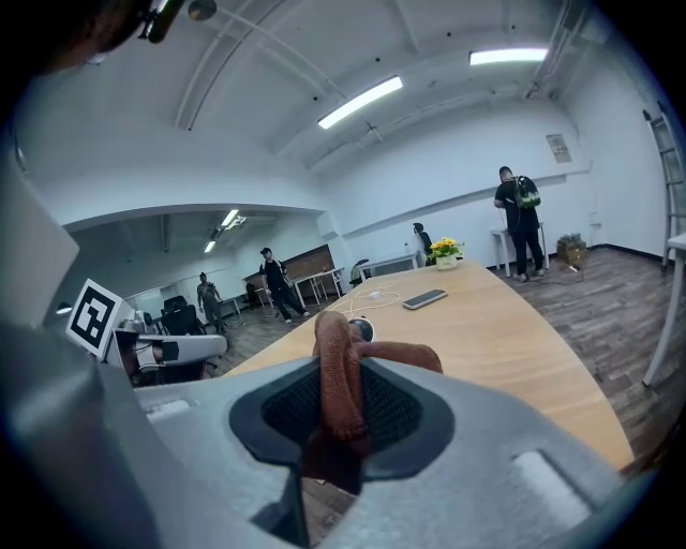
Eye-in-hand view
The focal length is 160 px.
Question: What's the distance between the point at (338, 129) and the point at (332, 225) in metres? Tell me briefly.
Answer: Roughly 1.93 m in a straight line.

Question: Between the point at (292, 142) and the point at (431, 280), what's the distance in metres? Tell me briefly.
Answer: Close to 3.04 m.

Question: Need depth of the point at (332, 225) from the camera. Report lengths in metres. Tell me briefly.
Answer: The camera is 3.50 m from the point at (332, 225).

Question: How far off is the point at (338, 129) from whoever took this picture in metres? Tell me briefly.
Answer: Roughly 2.33 m.

Question: What distance separates the point at (496, 270) from the camera in metres? Tell me briefly.
Answer: It's about 2.29 m away.

Question: How far away from the viewer does the point at (292, 142) sit in metres? Tell me briefly.
Answer: Approximately 2.22 m.

Question: How far away does the point at (385, 145) sit from the point where this was shot in metres? Tell me briefly.
Answer: Roughly 2.62 m from the viewpoint.

